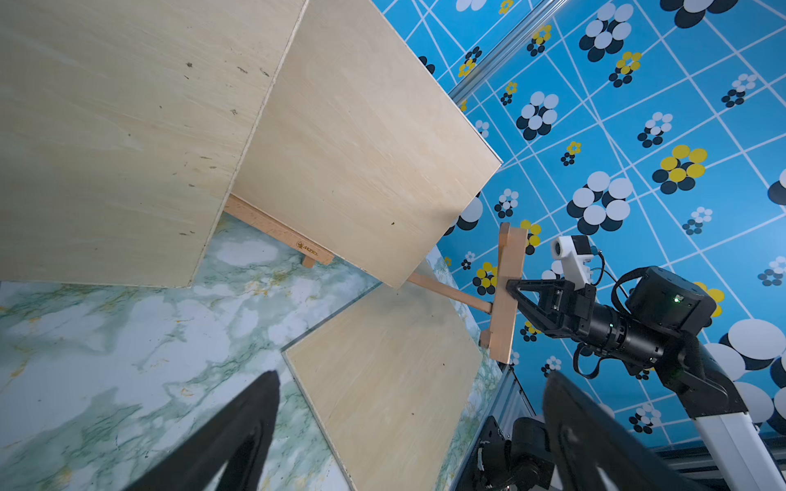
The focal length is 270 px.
1. Which way, and how far, should the hand shift sideways to be centered on the plywood board at [369, 162]? Use millimetres.
53 mm to the left.
2. Looking down the gripper's axis, how far ahead of the tips is the plywood board at [369, 162]? Use millimetres.
338 mm.
